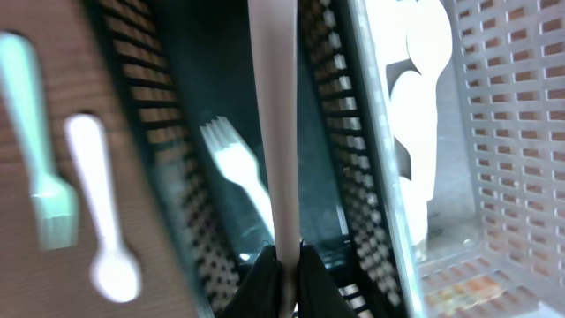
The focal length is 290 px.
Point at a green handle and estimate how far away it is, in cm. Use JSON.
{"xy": [22, 87], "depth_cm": 20.9}
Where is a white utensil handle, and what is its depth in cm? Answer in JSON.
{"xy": [83, 124], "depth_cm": 21.7}
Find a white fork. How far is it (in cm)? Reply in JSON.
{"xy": [234, 158], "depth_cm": 22.9}
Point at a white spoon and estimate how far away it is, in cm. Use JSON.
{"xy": [115, 268], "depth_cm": 23.7}
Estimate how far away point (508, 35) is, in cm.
19.2
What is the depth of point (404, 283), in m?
0.172
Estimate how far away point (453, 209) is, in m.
0.261
